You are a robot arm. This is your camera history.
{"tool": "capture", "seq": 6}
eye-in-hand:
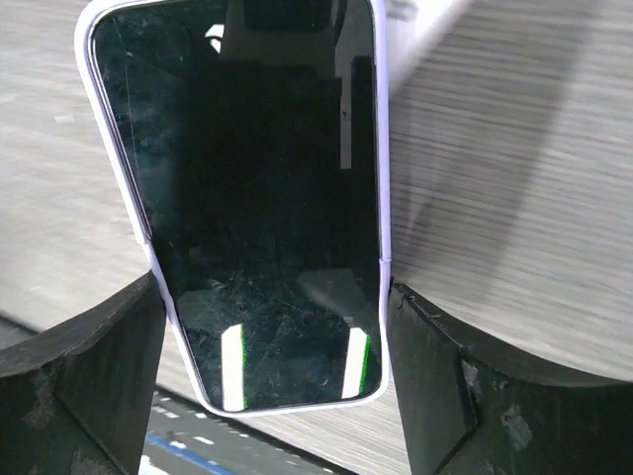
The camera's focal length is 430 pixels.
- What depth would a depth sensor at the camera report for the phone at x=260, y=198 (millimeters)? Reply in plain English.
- That's 121 millimetres.
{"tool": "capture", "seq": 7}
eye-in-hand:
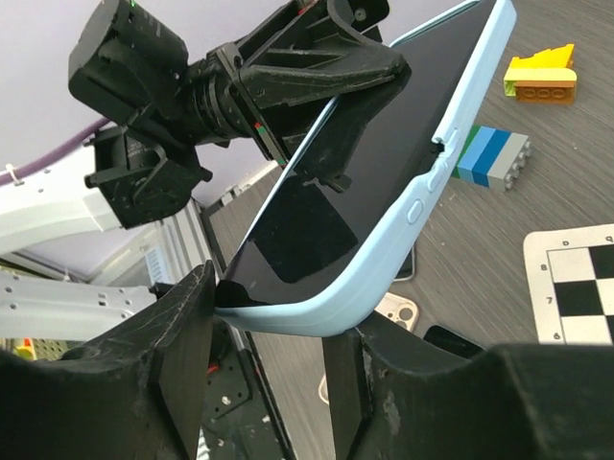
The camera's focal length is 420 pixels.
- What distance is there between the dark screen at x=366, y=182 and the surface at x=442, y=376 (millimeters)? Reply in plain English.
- 93 millimetres or so.
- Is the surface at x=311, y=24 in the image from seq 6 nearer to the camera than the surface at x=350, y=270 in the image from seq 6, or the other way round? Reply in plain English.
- That would be the surface at x=311, y=24 in the image from seq 6.
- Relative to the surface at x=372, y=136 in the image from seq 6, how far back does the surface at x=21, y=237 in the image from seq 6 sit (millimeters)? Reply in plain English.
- Just about 121 millimetres.
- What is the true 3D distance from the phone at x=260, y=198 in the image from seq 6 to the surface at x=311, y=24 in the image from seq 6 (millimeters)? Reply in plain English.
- About 46 millimetres, straight-line.
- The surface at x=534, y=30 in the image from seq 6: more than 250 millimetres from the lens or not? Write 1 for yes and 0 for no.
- 0
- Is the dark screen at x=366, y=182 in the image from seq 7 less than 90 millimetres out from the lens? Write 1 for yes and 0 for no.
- 0
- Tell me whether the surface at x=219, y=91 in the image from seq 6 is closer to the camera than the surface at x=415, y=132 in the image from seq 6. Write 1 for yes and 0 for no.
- 1
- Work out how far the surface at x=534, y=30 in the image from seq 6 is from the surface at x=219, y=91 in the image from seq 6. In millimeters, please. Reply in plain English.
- Roughly 78 millimetres.
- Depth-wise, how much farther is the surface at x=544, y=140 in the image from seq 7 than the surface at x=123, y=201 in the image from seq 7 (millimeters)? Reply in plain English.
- 219 millimetres more distance.
